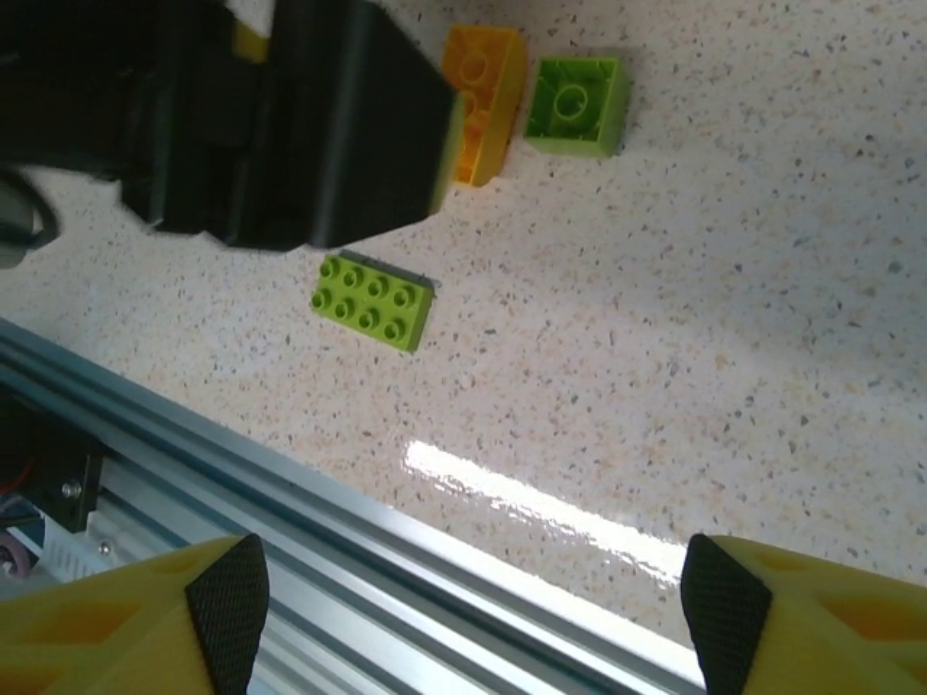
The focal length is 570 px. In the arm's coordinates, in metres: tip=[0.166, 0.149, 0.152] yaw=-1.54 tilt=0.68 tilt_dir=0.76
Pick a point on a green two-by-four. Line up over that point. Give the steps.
Green two-by-four: pixel (372, 301)
Going straight down, the gripper lands at: (649, 448)
Error right in the picture ≈ -0.126 m
Error up in the picture ≈ 0.065 m
Picture right, in the arm's axes = (cos(yaw), sin(yaw)) = (cos(-1.54), sin(-1.54)) = (0.031, -1.000)
Picture up, in the arm's axes = (-sin(yaw), cos(yaw)) = (1.000, 0.031)
Move = error right × picture right + error up × picture up = -0.126 × (0.031, -1.000) + 0.065 × (1.000, 0.031) = (0.061, 0.128) m
Goal = tip + move = (0.166, 0.149) + (0.061, 0.128) = (0.227, 0.277) m
Distance to move = √(0.061² + 0.128²) = 0.142 m
Lined up to begin with (within 0.02 m)? 0.142 ≥ 0.02, so no
